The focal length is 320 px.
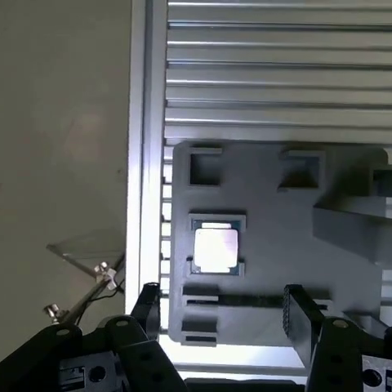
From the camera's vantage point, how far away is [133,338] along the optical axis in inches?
3.66

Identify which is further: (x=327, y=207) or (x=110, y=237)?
(x=110, y=237)

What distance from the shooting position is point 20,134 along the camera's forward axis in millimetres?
1180

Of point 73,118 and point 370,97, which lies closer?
point 370,97

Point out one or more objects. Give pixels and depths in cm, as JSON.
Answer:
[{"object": "cpu", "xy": [216, 249], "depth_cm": 30.9}]

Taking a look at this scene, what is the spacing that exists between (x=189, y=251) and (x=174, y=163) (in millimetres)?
89

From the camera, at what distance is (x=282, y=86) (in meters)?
0.326

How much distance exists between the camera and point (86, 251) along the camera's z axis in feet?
3.845

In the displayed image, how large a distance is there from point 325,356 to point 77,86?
1268 millimetres

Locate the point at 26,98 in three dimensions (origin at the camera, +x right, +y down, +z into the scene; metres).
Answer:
(-0.634, -0.365, 1.179)

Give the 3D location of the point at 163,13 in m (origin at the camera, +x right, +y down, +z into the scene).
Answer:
(-0.033, -0.185, 0.324)

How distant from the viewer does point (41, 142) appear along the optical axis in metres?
1.178

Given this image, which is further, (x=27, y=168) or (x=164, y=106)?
(x=27, y=168)

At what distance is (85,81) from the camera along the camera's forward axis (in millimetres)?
1175

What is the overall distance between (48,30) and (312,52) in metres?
1.179

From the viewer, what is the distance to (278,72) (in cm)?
32.6

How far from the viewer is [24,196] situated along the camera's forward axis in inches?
46.39

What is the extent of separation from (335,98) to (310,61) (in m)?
0.045
